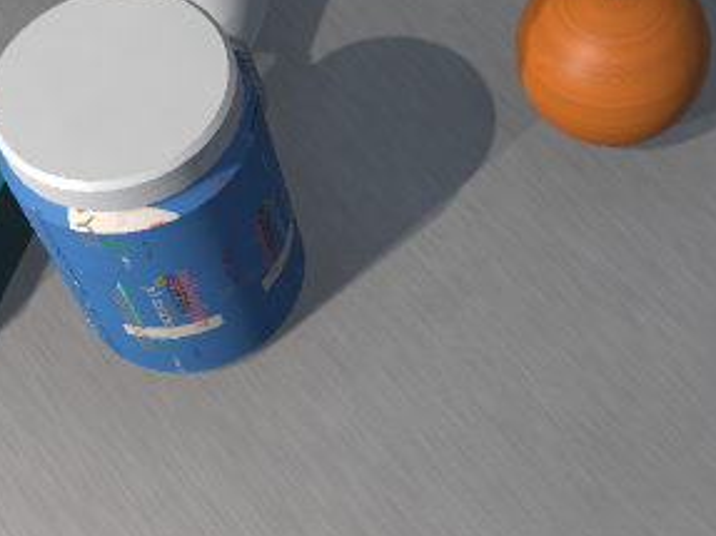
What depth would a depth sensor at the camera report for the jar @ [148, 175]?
Around 44.3 centimetres
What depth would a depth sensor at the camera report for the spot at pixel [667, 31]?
Around 52.0 centimetres
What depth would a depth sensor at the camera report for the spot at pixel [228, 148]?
Around 46.2 centimetres
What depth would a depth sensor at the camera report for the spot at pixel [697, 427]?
Around 51.3 centimetres
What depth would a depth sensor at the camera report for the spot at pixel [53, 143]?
Around 45.1 centimetres
